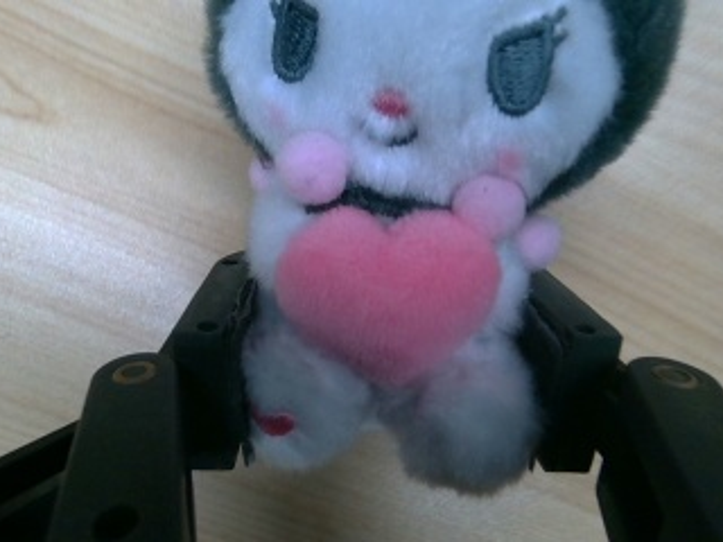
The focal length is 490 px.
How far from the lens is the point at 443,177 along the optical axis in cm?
6.0

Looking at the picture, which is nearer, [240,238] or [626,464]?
[626,464]

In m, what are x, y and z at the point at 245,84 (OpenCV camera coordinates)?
(-0.015, -0.024, 0.062)

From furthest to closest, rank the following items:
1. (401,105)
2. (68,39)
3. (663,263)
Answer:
(663,263), (68,39), (401,105)

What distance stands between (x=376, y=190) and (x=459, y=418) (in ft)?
0.104

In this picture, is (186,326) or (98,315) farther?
(98,315)

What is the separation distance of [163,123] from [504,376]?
87 mm

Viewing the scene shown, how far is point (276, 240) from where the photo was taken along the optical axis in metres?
0.065

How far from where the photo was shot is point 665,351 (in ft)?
0.414

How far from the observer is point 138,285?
0.364ft

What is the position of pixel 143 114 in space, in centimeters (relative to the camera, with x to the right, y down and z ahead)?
(-4.8, -3.5, 10.6)

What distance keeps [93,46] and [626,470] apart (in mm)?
124

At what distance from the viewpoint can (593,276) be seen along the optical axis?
0.121 m

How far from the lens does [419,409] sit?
0.216 feet

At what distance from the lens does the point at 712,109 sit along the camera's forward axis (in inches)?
4.59

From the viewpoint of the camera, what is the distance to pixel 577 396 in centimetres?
7.3

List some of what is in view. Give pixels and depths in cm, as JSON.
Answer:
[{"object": "small plush toy", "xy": [398, 215], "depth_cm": 6.2}]
